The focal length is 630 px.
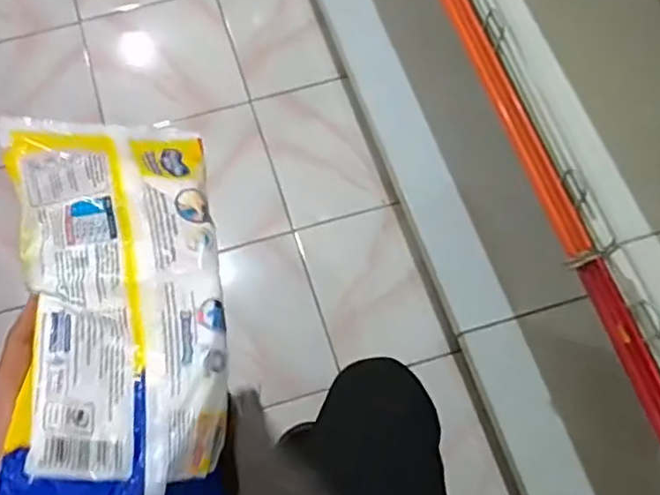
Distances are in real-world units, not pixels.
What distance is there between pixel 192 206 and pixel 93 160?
73 mm

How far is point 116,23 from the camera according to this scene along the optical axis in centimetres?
130.4

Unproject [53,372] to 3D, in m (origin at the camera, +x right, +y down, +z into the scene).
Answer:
(-0.162, 0.073, 0.351)

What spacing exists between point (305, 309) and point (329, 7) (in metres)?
0.607

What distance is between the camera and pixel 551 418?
3.258ft

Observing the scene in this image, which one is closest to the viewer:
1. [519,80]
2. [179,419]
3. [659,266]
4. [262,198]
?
[179,419]

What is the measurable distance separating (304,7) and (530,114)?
66.9 cm

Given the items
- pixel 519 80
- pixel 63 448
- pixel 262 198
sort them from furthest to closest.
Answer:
1. pixel 262 198
2. pixel 519 80
3. pixel 63 448

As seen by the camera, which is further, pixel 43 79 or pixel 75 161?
pixel 43 79

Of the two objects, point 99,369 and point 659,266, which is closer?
point 99,369

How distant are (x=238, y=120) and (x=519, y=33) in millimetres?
567

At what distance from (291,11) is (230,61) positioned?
16.3cm

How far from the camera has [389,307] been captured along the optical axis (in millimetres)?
1119

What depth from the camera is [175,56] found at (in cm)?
130.8

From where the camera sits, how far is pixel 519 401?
1.009m

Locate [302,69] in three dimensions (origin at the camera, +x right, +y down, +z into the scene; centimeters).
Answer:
(-6.2, -35.2, 127.5)

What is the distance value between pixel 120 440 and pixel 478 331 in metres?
0.770

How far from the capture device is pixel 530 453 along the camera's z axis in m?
0.989

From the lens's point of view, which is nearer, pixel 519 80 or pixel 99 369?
pixel 99 369

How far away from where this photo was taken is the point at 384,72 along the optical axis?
122.2 centimetres

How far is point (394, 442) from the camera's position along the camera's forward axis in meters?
0.772

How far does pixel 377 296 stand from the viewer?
1.117 m

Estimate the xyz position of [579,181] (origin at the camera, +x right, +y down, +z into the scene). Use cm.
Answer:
(27.5, -7.3, 76.1)
